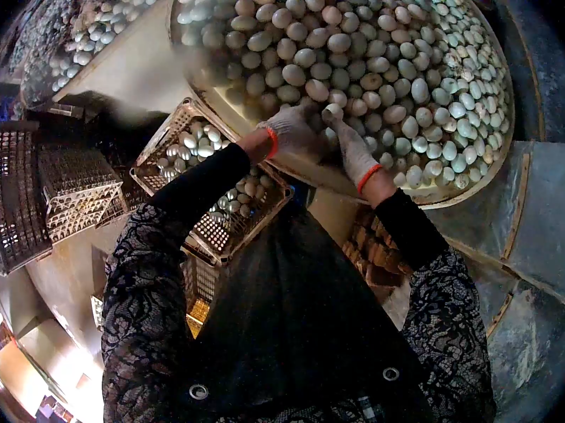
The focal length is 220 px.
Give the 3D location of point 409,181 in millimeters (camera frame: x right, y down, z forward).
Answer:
(278, -67, 411)

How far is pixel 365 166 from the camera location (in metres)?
0.330

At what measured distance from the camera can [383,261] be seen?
1001 mm

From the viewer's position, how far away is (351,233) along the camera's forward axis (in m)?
1.306

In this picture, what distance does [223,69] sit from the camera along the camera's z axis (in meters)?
0.341

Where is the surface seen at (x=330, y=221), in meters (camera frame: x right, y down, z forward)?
(0.297, 0.059, 1.324)

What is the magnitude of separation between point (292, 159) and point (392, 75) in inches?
11.76

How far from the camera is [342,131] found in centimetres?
33.8

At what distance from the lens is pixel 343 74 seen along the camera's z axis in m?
0.363

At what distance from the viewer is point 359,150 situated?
333mm

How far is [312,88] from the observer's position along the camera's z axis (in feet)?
1.201

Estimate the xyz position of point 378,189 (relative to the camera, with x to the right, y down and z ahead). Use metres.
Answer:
(0.157, -0.038, 0.330)

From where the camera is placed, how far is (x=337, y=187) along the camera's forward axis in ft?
1.340
